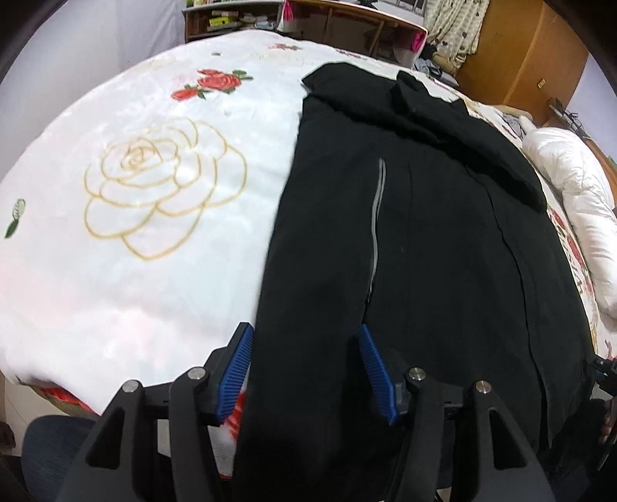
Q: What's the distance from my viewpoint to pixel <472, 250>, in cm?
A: 17.6
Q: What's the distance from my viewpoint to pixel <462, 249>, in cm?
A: 17.5
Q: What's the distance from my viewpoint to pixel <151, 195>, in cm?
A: 17.3
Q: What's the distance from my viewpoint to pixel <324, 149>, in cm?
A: 20.3
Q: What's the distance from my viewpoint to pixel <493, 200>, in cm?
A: 22.3
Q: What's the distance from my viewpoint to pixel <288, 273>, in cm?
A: 13.9
